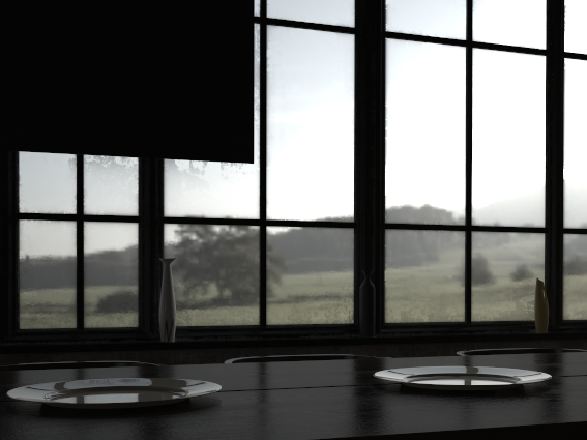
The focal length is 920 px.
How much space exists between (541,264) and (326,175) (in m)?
1.41

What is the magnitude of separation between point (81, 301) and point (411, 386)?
2.33m

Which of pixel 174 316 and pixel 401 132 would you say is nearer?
pixel 174 316

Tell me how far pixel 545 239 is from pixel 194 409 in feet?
11.6

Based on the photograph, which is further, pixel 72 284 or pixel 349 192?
pixel 349 192

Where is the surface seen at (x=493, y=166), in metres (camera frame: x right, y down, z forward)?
(1.14, -0.31, 5.18)

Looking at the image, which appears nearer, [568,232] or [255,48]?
[255,48]

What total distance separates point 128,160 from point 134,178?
0.29 feet

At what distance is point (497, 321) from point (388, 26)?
68.9 inches

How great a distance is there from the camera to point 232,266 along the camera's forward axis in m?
4.72

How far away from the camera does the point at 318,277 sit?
4844 millimetres

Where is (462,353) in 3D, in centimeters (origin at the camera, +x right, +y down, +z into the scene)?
(73, 58, 389)

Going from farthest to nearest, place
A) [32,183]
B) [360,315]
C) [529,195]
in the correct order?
[529,195], [360,315], [32,183]

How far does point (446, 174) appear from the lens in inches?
201

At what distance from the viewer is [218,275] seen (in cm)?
470

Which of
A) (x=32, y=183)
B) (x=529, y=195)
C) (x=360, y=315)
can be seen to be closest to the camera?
(x=32, y=183)

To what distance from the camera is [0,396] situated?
246 centimetres

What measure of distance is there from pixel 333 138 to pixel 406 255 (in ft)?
2.45

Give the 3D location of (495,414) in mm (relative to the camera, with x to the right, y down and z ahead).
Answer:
(459, 444, 2039)

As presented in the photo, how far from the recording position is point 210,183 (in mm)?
4709

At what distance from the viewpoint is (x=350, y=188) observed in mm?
4926

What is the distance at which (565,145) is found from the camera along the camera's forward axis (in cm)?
533

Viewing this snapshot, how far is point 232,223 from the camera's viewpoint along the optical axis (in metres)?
4.72
